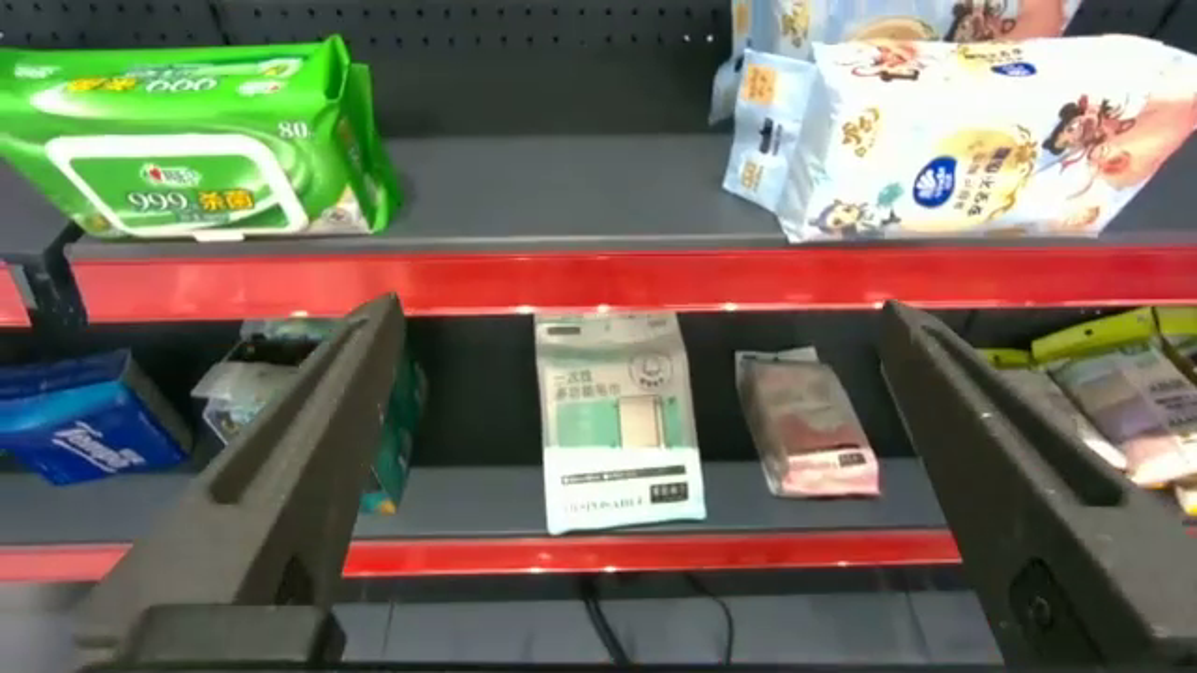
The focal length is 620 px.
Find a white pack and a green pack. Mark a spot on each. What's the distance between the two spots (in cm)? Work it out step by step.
White pack: pixel (954, 139), depth ≈ 34.4 cm
Green pack: pixel (187, 139), depth ≈ 31.8 cm
Gap in the image plane ≈ 41.2 cm
Depth gap = 34.4 - 31.8 = 2.6 cm
Straight-line distance = √(gap in the image plane² + depth gap²) = √(41.2² + 2.6²) = 41.3 cm
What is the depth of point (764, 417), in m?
0.74
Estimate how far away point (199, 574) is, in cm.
7.1
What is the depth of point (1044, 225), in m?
0.39
